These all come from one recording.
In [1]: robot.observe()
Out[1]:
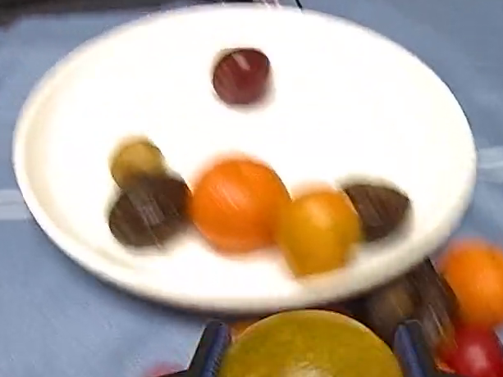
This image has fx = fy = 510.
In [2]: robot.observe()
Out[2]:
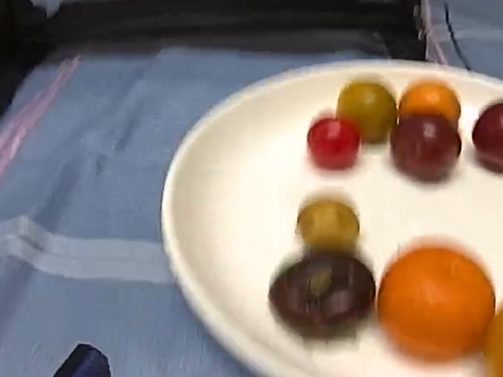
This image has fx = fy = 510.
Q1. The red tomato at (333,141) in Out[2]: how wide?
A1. For the red tomato at (333,141) in Out[2], the width is 2.9 centimetres.

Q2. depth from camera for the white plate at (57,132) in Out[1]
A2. The image puts the white plate at (57,132) in Out[1] at a depth of 26.7 centimetres.

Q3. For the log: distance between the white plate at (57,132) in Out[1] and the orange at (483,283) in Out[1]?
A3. The actual distance between the white plate at (57,132) in Out[1] and the orange at (483,283) in Out[1] is close to 24.4 centimetres.

